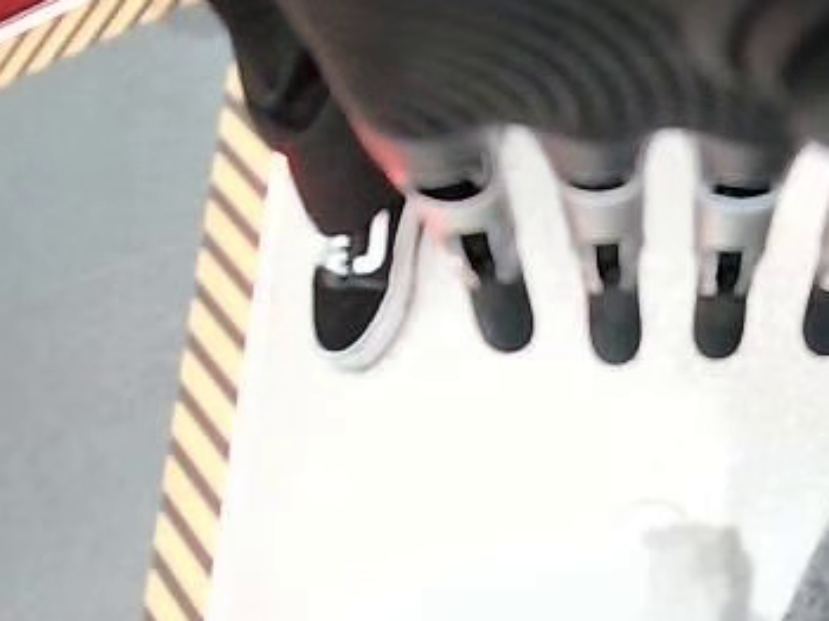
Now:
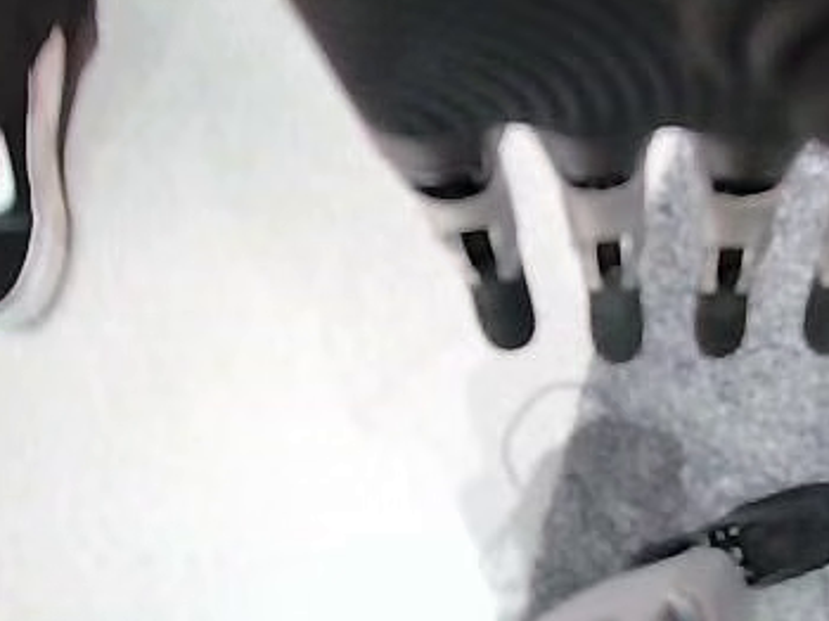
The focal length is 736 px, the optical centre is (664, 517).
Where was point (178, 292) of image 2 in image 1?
[490, 357]
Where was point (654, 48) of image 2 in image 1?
on the gripper
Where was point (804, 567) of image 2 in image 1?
out of view
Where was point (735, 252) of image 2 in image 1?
on the gripper
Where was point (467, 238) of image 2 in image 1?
on the gripper
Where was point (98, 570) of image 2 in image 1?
[368, 589]
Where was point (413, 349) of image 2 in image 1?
[687, 431]
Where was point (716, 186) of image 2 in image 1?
on the gripper
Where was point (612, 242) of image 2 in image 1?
on the gripper
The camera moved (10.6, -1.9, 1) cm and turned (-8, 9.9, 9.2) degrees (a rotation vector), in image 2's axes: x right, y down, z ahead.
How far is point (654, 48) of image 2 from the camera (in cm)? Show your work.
Match in image 1: it moves with the camera, so can't triangulate
Depth ~ 6.5 cm
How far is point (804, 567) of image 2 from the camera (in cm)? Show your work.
Match in image 1: out of view, so can't triangulate
Depth ~ 59.7 cm
